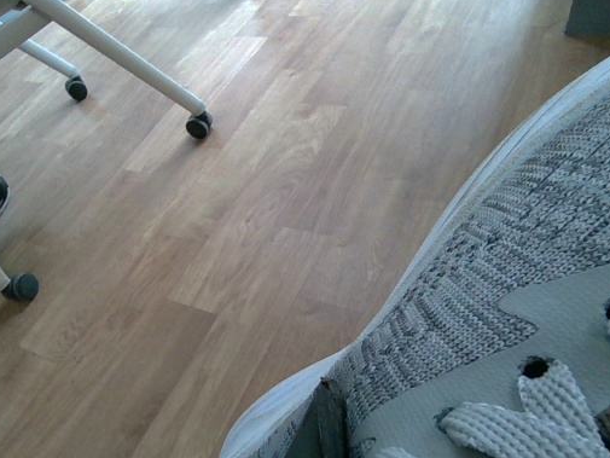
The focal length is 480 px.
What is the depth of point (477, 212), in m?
0.10
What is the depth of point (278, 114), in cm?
100.5
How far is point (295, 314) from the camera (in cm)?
69.7
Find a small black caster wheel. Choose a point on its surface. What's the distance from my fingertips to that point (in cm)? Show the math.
Where the fingertips would meet: at (340, 392), depth ≈ 10.2 cm
Small black caster wheel: at (23, 289), depth ≈ 84.8 cm
Forward = object depth - fingertip depth = 84.8 - 10.2 = 74.6 cm
Right of the fingertips ≈ -49.5 cm
Down from the fingertips ≈ -2.4 cm
Total distance = √(forward² + right² + down²) = √(74.6² + (-49.5)² + (-2.4)²) = 89.6 cm
